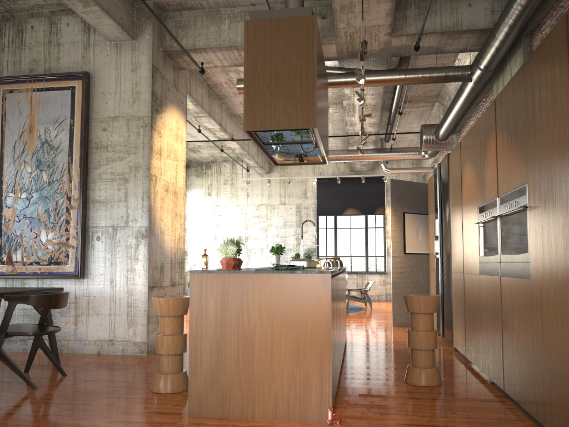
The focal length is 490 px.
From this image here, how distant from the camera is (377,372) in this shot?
5.99 m

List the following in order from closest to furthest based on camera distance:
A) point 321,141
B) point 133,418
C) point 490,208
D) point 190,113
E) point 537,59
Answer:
1. point 537,59
2. point 133,418
3. point 321,141
4. point 490,208
5. point 190,113

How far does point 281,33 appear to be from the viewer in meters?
4.43

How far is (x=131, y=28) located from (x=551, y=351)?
689 cm

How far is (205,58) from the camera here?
803 centimetres

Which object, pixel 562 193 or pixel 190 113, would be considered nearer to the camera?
pixel 562 193

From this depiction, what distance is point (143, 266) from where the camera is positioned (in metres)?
7.19

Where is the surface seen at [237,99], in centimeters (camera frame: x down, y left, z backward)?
(-313, 113, -1187)

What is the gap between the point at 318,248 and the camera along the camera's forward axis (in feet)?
59.3

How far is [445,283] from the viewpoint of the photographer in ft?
26.2

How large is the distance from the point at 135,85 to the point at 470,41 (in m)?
5.10

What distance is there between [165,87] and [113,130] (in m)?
1.13

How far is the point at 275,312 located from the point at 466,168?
11.8 ft

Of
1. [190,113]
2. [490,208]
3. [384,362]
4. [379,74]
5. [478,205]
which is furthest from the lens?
[190,113]

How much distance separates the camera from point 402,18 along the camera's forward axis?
7.22 meters

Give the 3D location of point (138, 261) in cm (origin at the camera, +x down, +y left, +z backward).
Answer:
(46, 213, -720)

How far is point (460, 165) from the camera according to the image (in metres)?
6.79

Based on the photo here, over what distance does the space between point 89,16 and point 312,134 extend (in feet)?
13.6

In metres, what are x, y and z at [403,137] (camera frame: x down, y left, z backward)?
(-2.89, -3.71, -15.41)

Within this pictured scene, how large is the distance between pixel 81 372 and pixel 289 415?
314 centimetres

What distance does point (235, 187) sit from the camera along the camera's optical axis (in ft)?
61.1

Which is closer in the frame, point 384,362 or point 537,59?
point 537,59
